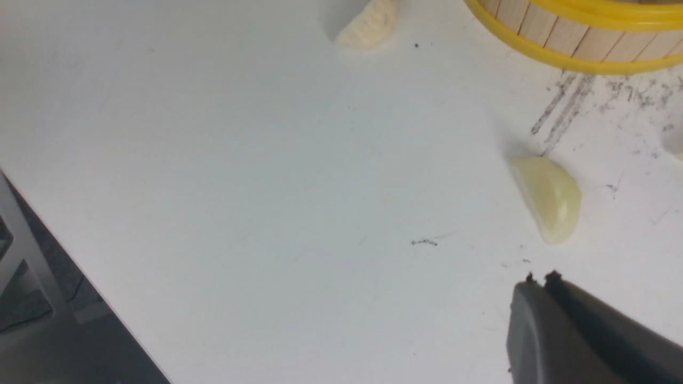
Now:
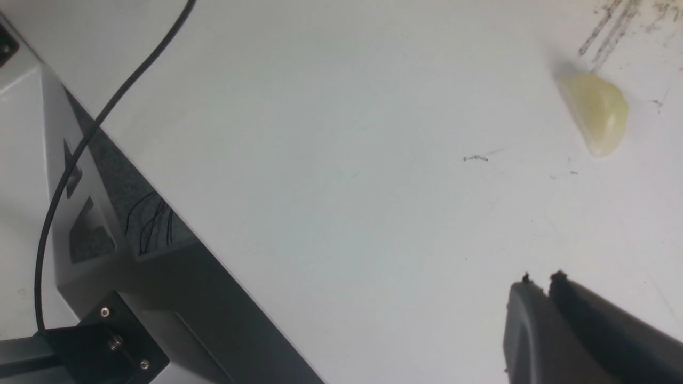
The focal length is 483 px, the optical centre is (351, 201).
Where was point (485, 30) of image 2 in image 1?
[434, 105]
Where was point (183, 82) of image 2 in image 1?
[114, 151]
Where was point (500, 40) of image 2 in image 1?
[450, 116]
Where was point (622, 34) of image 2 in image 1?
[575, 113]
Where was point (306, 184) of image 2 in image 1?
[243, 267]
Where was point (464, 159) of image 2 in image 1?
[412, 243]
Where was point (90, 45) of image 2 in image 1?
[17, 109]
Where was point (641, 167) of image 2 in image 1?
[596, 256]
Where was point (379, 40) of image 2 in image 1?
[324, 112]
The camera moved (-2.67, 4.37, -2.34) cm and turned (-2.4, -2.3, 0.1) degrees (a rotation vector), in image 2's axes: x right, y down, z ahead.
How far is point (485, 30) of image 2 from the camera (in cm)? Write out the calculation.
Match in image 1: (434, 105)
Lens distortion: small
Without the rotation = (434, 105) rotated by (2.4, 2.3, -0.1) degrees = (455, 83)
Shift in y = 83 − 30 = 53 px
Pixels from centre = 83 − 201 = -118 px
Depth = (focal length × move down − pixels from centre × move ahead) / shift = (483 × 4.37 − (-118) × (-2.34)) / 53 = (2110.71 − 276.12) / 53 = 1834.59 / 53 = 34.6 cm
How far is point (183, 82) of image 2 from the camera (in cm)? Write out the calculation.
Match in image 1: (114, 151)
Lens distortion: small
Without the rotation = (114, 151) rotated by (2.4, 2.3, -0.1) degrees = (136, 132)
Shift in y = 132 − 82 = 50 px
Pixels from centre = 132 − 201 = -69 px
Depth = (focal length × move down − pixels from centre × move ahead) / shift = (483 × 4.37 − (-69) × (-2.34)) / 50 = (2110.71 − 161.46) / 50 = 1949.25 / 50 = 39.0 cm
